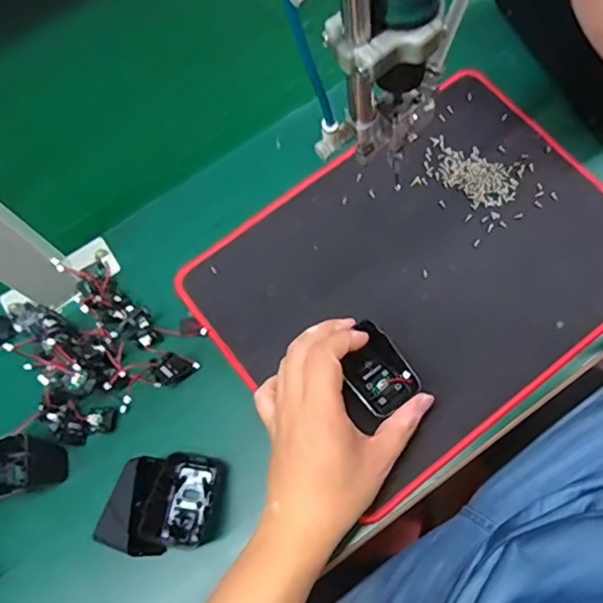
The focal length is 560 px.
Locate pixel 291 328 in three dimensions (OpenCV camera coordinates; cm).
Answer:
(-0.6, 2.4, 47.4)

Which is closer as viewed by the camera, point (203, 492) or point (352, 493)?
point (352, 493)

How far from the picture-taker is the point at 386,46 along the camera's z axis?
0.258 m

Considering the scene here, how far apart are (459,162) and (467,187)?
0.085 ft

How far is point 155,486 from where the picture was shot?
416 millimetres

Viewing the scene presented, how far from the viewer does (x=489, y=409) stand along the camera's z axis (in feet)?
1.417

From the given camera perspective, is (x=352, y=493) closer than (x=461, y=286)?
Yes

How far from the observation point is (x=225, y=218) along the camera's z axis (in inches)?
21.61

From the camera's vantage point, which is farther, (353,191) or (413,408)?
(353,191)

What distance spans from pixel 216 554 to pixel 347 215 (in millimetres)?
303

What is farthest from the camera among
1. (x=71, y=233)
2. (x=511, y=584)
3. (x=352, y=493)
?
(x=71, y=233)

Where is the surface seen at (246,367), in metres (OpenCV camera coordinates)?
(-0.042, 0.056, 0.465)

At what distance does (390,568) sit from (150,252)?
42.7cm

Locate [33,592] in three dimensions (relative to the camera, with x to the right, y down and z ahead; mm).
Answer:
(-198, 219, 429)

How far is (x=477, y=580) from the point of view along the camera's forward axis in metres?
0.449

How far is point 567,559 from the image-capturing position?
0.384 meters

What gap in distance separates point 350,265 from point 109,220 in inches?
8.73

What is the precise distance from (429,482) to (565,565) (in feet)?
0.393

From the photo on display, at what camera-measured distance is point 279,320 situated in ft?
1.568

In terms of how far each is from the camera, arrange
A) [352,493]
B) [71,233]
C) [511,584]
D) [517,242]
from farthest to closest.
[71,233], [517,242], [511,584], [352,493]

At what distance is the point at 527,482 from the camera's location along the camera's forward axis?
21.83 inches

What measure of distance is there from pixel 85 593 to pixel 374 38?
16.35 inches

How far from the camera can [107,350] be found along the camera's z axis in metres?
0.473
